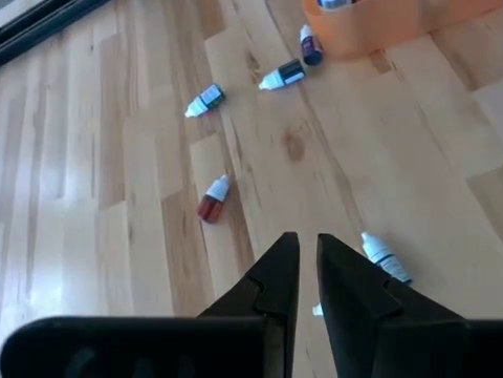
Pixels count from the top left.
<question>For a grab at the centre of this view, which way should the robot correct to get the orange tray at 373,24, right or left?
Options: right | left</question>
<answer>right</answer>
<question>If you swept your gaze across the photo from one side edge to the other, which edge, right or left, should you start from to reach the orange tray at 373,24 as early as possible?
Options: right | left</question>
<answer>right</answer>
